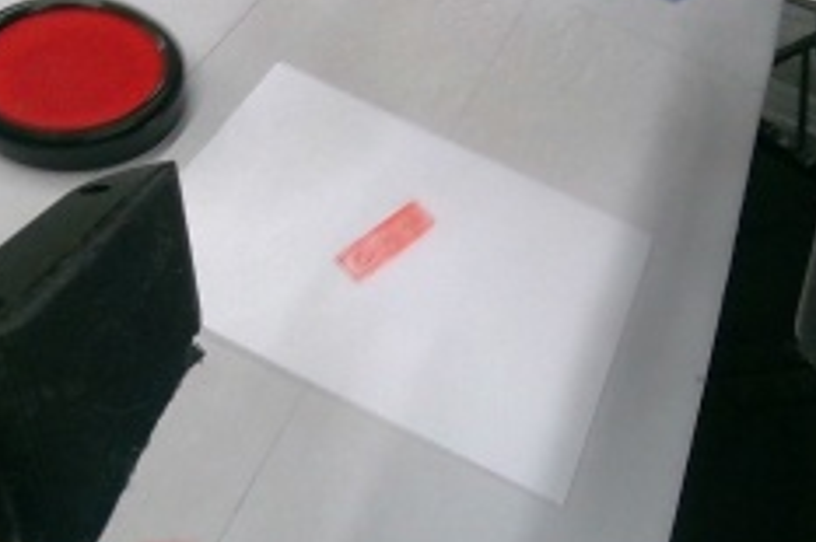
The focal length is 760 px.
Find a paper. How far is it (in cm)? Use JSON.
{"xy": [460, 316], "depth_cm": 23.4}
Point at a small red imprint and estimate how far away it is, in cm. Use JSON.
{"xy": [386, 239], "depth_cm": 24.4}
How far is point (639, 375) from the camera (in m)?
0.236
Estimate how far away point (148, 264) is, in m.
0.095
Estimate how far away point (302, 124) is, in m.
0.263
